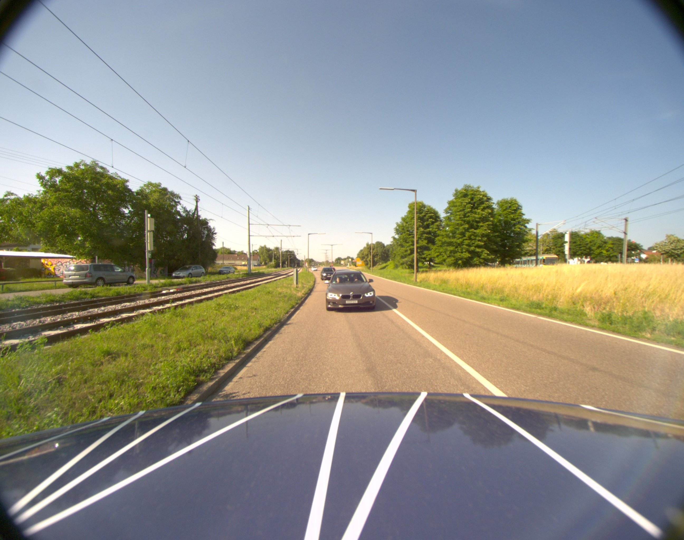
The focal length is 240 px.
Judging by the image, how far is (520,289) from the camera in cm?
1126

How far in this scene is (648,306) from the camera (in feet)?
20.3

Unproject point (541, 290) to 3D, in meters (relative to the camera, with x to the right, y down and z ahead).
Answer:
(8.02, 0.73, 9.71)

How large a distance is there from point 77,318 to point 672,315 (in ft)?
52.3

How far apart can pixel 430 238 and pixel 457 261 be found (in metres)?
6.87

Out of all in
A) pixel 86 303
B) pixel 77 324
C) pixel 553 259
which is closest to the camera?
pixel 77 324

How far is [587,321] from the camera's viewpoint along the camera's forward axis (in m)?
6.74

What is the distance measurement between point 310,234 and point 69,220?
34561 millimetres

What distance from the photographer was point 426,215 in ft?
116

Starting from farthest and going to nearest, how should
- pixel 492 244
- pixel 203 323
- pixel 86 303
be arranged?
pixel 492 244
pixel 86 303
pixel 203 323

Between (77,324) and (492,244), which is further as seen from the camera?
(492,244)

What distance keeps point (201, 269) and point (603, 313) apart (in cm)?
3491

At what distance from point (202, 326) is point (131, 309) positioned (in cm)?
556

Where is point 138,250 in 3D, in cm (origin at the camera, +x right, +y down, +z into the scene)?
(-2472, -262, 2895)

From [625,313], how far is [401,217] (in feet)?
104

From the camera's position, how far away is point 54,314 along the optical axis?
332 inches

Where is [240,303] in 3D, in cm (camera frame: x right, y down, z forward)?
(-362, 110, 847)

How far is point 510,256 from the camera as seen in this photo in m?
31.6

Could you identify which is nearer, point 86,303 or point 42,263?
point 86,303

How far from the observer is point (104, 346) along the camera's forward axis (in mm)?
3951

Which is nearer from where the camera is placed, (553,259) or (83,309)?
(83,309)

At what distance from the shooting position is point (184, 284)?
707 inches

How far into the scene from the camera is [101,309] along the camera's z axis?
342 inches
